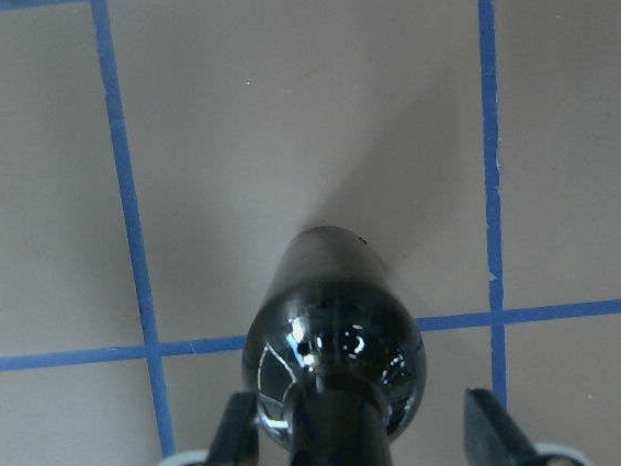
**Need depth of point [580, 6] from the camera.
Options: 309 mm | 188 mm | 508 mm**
309 mm

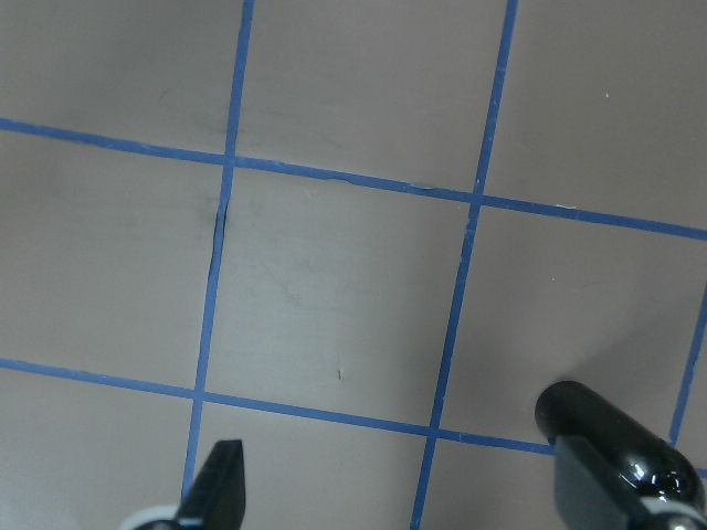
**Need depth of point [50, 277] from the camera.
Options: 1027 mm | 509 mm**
509 mm

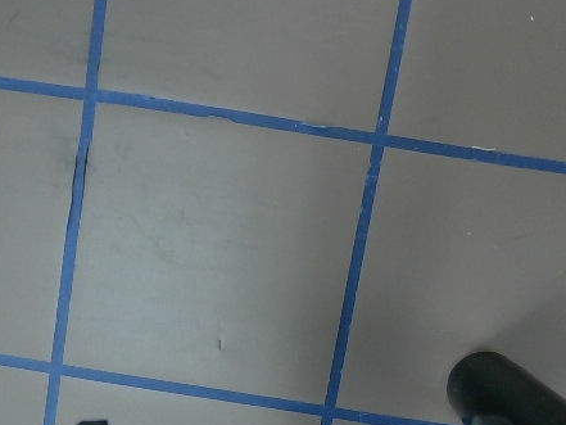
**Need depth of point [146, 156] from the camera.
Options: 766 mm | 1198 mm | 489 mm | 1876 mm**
489 mm

